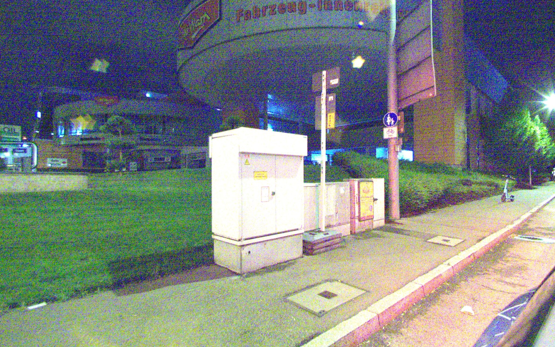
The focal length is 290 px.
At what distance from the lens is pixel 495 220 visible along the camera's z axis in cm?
826

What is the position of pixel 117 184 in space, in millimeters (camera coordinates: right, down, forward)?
(-4700, 324, 8520)

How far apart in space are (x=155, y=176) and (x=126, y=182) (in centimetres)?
134

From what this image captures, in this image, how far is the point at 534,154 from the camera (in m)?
27.8

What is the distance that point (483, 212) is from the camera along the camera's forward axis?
9.78 m

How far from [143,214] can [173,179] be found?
198 inches

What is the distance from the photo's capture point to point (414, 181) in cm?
981

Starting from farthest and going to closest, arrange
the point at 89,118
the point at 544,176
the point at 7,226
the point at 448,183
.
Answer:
the point at 89,118 → the point at 544,176 → the point at 448,183 → the point at 7,226

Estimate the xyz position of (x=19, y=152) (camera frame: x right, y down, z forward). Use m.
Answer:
(-22.11, -1.69, 24.60)

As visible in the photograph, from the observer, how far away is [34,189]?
250 inches

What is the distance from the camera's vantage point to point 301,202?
528cm

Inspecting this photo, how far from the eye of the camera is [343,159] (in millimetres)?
16483

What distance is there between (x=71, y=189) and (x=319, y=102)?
5.69 metres

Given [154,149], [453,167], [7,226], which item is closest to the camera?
[7,226]

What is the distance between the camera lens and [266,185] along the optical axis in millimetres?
4188

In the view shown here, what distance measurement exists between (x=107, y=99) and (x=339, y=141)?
3849cm

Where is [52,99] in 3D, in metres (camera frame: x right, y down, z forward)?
(-41.28, -12.97, 52.69)

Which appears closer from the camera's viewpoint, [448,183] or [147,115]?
[448,183]

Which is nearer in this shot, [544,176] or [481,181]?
[481,181]

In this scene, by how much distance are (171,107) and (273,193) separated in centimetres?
4975

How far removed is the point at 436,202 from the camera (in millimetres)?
11714

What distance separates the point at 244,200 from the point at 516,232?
7.25 meters

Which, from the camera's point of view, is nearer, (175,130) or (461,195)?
(461,195)
